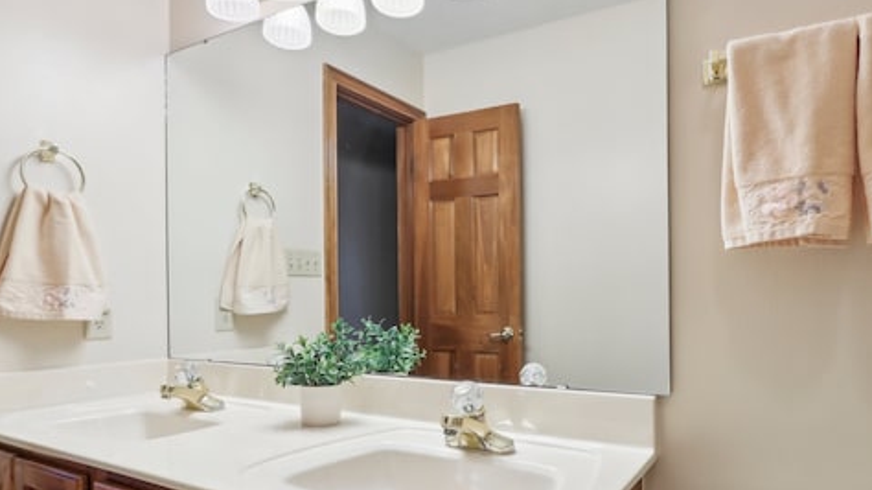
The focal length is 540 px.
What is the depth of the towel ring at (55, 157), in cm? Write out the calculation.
Endpoints: (16, 166), (86, 174)
Physical span ≈ 18.6 cm
Apparent span = √((86 − 16)² + (174 − 166)²) = 70 px
Distance = focal length × physical span / apparent span = 540 × 18.6 / 70 = 143.5 cm
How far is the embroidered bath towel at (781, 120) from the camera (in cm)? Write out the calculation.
Endpoints: (789, 30), (787, 244)
Physical span ≈ 32.0 cm
Apparent span = √((789 − 787)² + (244 − 30)²) = 214 px
Distance = focal length × physical span / apparent span = 540 × 32.0 / 214 = 80.7 cm
